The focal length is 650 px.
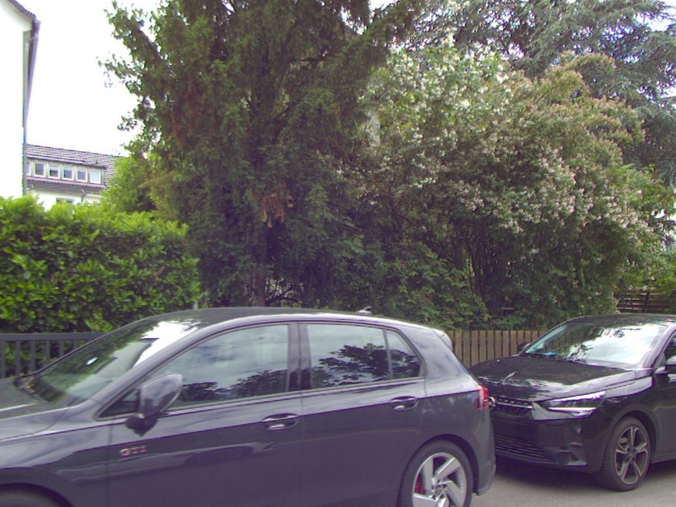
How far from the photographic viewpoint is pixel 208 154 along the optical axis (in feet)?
21.4

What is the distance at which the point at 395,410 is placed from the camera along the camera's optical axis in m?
4.00

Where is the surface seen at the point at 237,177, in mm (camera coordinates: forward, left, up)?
(7033, 1096, 786)

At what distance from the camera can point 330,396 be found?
12.7 ft

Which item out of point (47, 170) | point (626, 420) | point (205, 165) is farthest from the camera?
point (47, 170)

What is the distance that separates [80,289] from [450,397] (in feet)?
13.0

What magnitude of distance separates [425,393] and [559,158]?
6.86m

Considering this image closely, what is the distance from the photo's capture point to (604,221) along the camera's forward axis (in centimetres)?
1088

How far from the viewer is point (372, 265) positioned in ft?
29.5

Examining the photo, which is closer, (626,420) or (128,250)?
(626,420)

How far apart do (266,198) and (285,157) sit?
462mm

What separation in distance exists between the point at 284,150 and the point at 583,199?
5.04 m

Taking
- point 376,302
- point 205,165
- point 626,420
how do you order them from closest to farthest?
1. point 626,420
2. point 205,165
3. point 376,302

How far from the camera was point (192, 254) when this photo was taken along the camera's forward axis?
23.2 feet

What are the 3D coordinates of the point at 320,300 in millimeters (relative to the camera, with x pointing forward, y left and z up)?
(8770, 241, -609)

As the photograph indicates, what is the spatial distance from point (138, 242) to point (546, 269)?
6.23 metres

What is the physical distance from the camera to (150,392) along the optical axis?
3.04 metres

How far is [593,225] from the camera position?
11.7m

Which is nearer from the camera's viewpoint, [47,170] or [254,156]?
[254,156]

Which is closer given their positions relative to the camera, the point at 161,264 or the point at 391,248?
the point at 161,264

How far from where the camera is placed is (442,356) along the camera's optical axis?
4.45m

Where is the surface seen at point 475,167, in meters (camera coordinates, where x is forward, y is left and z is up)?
(9.75, -1.98, 1.20)

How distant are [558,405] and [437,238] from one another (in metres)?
4.84
